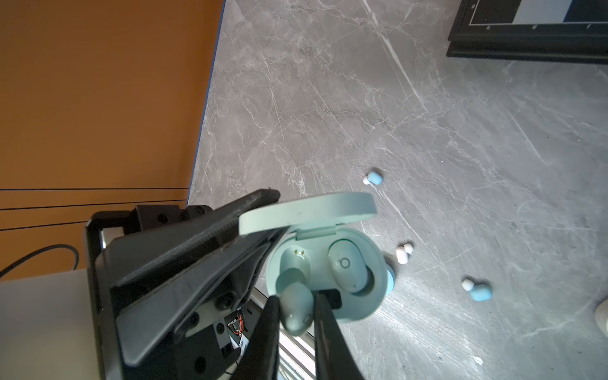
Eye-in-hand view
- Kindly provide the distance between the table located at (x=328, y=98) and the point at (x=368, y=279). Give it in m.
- Estimated: 0.323 meters.
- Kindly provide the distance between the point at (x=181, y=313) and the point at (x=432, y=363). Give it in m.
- Estimated: 0.343 meters.
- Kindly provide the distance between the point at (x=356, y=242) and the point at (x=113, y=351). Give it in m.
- Estimated: 0.111 meters.
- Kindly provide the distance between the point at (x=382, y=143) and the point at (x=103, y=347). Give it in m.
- Estimated: 0.331 meters.
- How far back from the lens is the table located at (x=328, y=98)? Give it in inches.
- About 14.4 inches from the camera.
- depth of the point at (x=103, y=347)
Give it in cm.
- About 9.3 centimeters.
